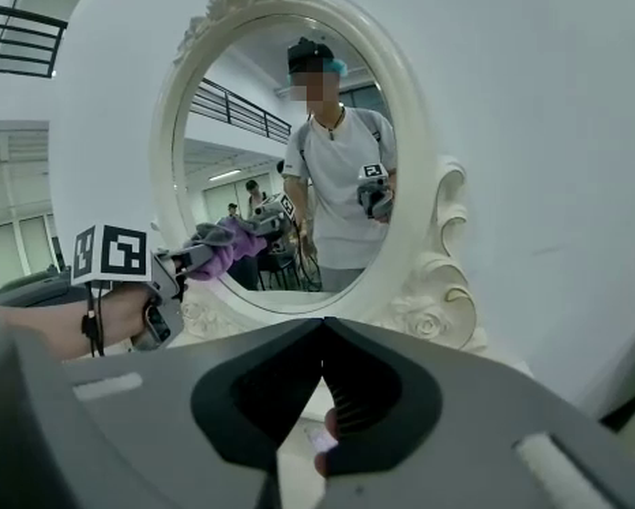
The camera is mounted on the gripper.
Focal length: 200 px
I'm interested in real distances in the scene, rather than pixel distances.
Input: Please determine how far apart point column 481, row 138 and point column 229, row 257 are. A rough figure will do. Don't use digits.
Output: Forty-four centimetres
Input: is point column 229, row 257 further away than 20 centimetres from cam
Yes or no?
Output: Yes
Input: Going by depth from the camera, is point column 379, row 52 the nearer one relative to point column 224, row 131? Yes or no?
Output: Yes
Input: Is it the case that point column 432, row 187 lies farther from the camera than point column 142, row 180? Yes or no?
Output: No
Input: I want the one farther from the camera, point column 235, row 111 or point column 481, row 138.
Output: Point column 235, row 111
